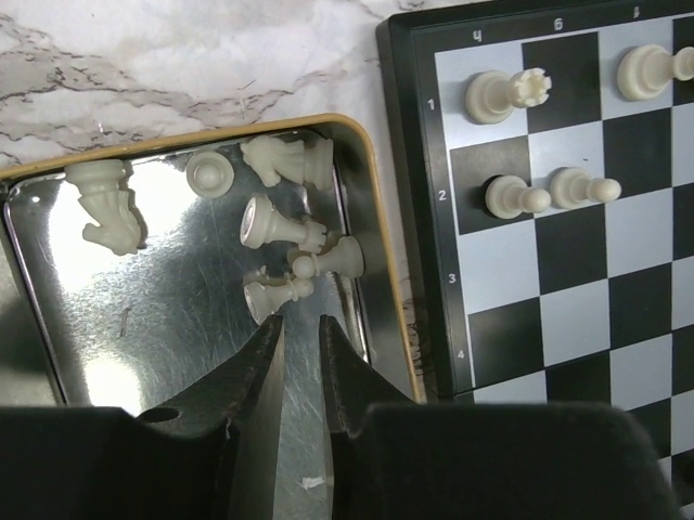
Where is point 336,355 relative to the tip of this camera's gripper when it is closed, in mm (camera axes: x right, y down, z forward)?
(12, 1, -43)

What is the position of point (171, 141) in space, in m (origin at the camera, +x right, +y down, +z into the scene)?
(-0.044, -0.029, 0.115)

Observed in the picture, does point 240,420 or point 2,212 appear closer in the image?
point 240,420

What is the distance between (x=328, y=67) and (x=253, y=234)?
6.7 centimetres

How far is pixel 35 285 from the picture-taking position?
0.510ft

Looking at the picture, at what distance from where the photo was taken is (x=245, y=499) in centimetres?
6.8

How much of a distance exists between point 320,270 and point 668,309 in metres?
0.155

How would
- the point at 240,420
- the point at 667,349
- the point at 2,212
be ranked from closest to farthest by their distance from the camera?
the point at 240,420 → the point at 2,212 → the point at 667,349

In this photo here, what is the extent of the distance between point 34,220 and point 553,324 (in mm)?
198

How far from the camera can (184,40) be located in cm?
15.6

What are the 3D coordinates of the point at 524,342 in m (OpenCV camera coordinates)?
(0.072, 0.034, 0.194)

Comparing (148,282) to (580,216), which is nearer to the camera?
(148,282)

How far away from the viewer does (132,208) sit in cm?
15.9

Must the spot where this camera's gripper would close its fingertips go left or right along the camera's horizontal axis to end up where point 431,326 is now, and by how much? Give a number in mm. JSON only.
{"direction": "right", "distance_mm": 47}

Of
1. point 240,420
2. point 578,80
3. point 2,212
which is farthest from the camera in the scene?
point 578,80

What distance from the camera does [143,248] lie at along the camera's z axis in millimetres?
163

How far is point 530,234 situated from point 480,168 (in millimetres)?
34

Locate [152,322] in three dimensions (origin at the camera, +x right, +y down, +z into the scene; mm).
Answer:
(-72, 23, 169)

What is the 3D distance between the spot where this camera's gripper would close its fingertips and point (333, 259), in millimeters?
31

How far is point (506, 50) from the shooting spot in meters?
0.168

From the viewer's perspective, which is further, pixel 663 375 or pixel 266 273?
pixel 663 375

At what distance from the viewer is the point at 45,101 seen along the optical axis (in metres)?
0.149

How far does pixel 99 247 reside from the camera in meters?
0.159

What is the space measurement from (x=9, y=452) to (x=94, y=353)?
15.2cm

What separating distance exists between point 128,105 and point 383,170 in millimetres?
93

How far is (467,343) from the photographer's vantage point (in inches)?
7.38

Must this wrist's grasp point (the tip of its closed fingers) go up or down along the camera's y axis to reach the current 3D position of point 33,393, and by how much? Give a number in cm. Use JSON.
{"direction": "down", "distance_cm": 2.4}
